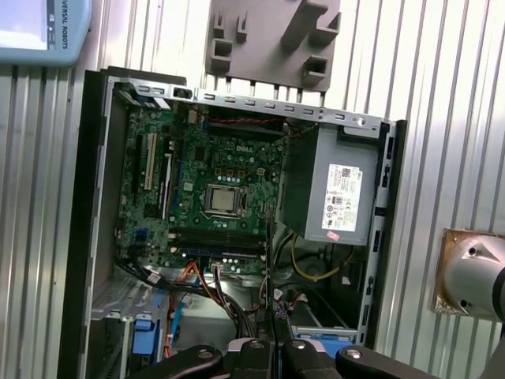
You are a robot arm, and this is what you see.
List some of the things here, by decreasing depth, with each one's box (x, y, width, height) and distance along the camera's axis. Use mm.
- green motherboard: [117, 108, 168, 167]; 492 mm
- blue teach pendant tablet: [0, 0, 92, 66]; 442 mm
- grey power supply unit: [280, 122, 113, 124]; 373 mm

